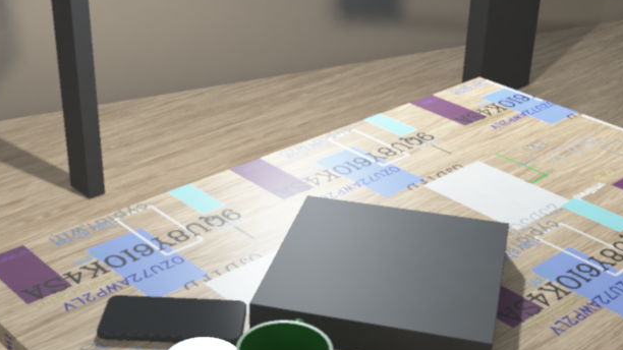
Q1. The spot at pixel (483, 272) from the box @ (389, 282), distance, in centimetres?
A1. Approximately 11 centimetres

Q2. Find the real distance, not the image one, between the spot at pixel (53, 263) and the phone @ (171, 318). Give it in centimetres.
A2. Approximately 20 centimetres

Q3. Who's closer to the camera, the spot at pixel (321, 176) or the box @ (389, 282)?
A3. The box @ (389, 282)

Q4. Say the depth of the phone @ (171, 318). Give it in centimetres.
A4. Approximately 104 centimetres

Q5. What's the camera's distance to the spot at pixel (53, 263), in centimetres?
A5. Approximately 115 centimetres

Q6. How far is the spot at pixel (404, 263) from me, looking through this camera, in centimetres?
A6. Approximately 109 centimetres

Q7. Estimate the camera's range to the spot at pixel (351, 279). Give it in centimetres.
A7. Approximately 106 centimetres

